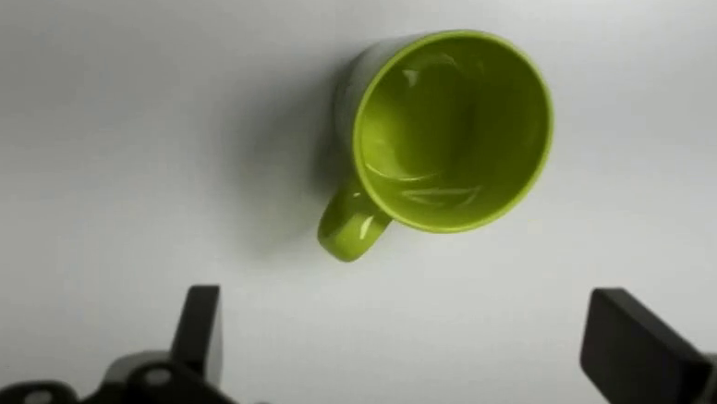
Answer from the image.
From where the picture was taken, pixel column 528, row 397 is about 17.4 inches away.
The distance from the camera to pixel column 11, row 270 is 14.8 inches.
In this image, the depth of the mug located at column 452, row 134 is roughly 14.9 inches.
